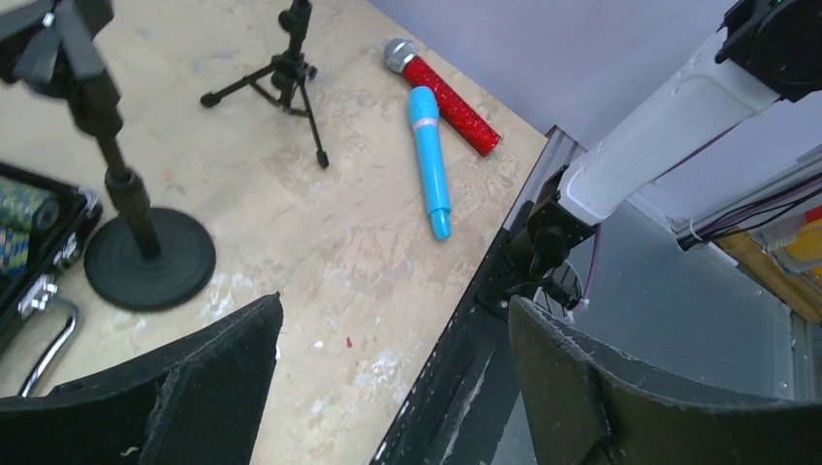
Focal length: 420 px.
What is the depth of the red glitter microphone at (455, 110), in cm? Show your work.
Actual size ≈ 22.7 cm
Edge pixels: (388, 43), (493, 148)
Apparent size = √((493 − 388)² + (148 − 43)²) = 148 px
Depth = focal length × actual size / apparent size = 420 × 22.7 / 148 = 64.4 cm
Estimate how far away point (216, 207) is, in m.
0.458
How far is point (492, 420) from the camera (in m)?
0.458
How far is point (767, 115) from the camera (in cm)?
57.2
